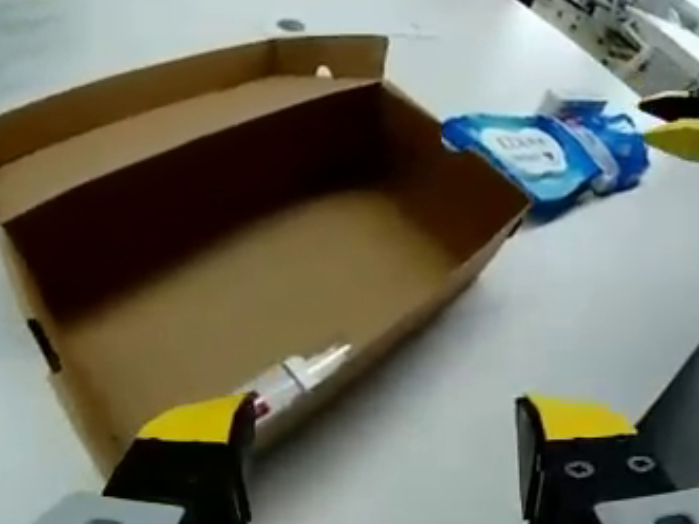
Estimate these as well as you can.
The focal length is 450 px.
[INFO] which farther the spot at column 573, row 167 vs the open shoe box near column 237, row 239: the spot at column 573, row 167
[INFO] the spot at column 602, row 256 z-depth: 40.7 centimetres
[INFO] farther one between the spot at column 571, row 341 and the spot at column 539, row 508: the spot at column 571, row 341
[INFO] the spot at column 486, row 72 camera depth: 59.4 centimetres
[INFO] farther from viewpoint the spot at column 233, row 102 vs the spot at column 482, row 495: the spot at column 233, row 102
[INFO] the spot at column 602, row 256 to the open shoe box near column 237, row 239 straight line: 35.2 centimetres
